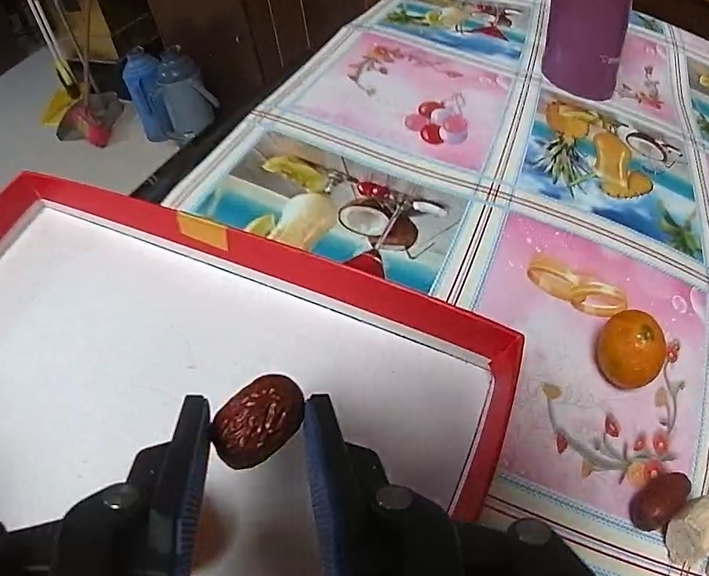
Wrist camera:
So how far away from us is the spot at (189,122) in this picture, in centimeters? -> 143.7 cm.
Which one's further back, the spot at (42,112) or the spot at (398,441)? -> The spot at (42,112).
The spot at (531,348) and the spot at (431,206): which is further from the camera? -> The spot at (431,206).
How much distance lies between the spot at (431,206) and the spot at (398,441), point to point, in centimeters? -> 12.5 cm.
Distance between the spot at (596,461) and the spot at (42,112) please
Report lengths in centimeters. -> 261.3 cm.
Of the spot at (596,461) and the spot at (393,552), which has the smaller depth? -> The spot at (393,552).
